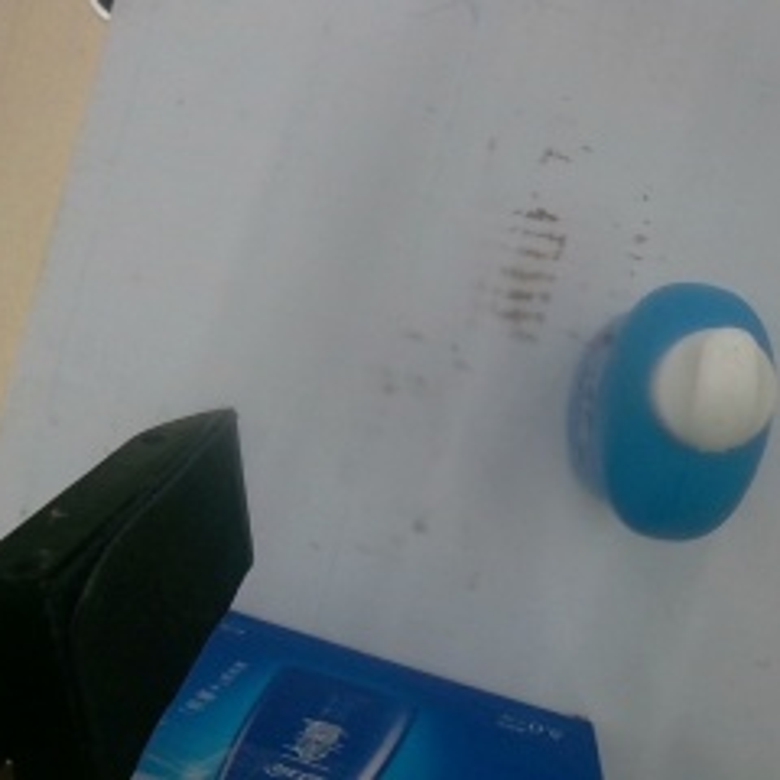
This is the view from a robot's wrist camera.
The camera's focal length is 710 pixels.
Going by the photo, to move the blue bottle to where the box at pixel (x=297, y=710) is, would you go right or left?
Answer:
left
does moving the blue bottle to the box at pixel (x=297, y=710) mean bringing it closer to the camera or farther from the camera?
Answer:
farther
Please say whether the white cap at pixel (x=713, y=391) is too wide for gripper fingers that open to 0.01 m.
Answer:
Yes.
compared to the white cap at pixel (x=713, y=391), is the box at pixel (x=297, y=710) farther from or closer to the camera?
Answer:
farther
